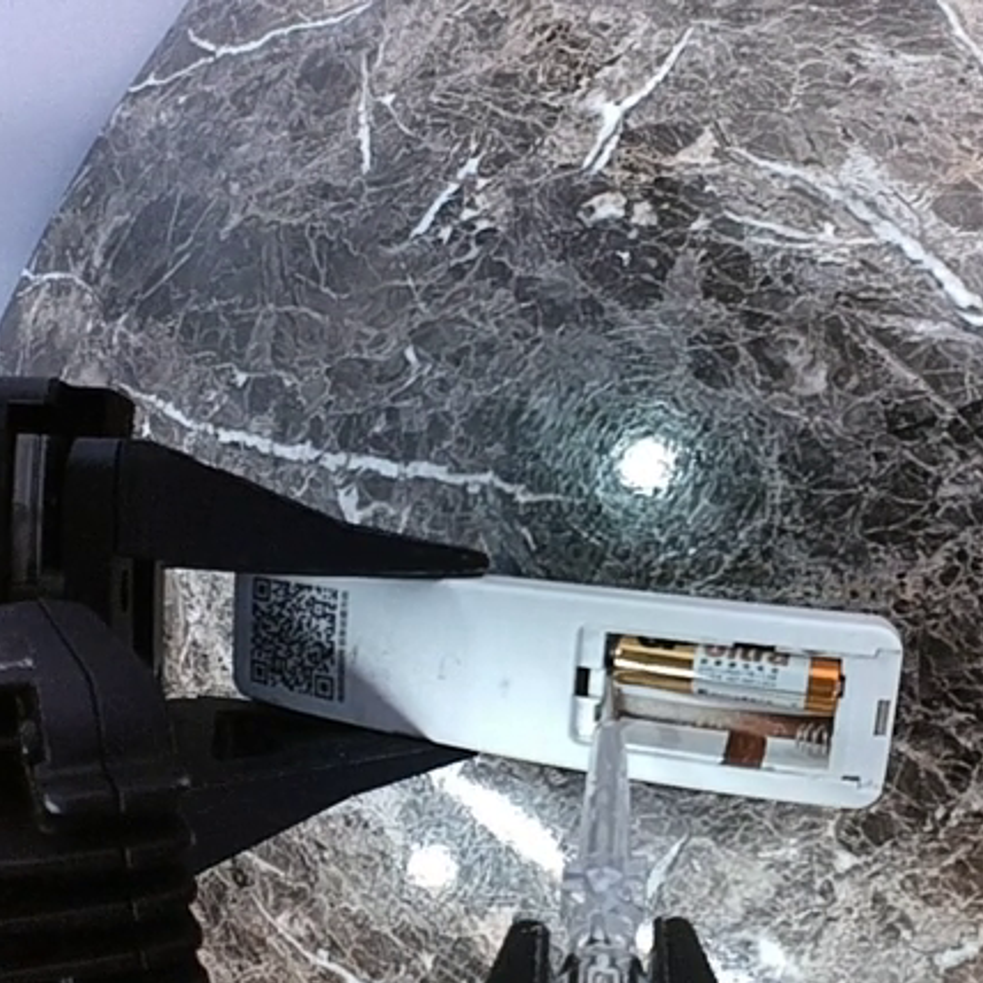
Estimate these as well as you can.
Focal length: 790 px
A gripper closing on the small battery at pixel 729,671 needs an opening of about 0.01 m.
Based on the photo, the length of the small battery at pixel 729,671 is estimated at 0.04 m.
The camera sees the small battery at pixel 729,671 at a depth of 0.14 m.
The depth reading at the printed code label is 0.17 m.
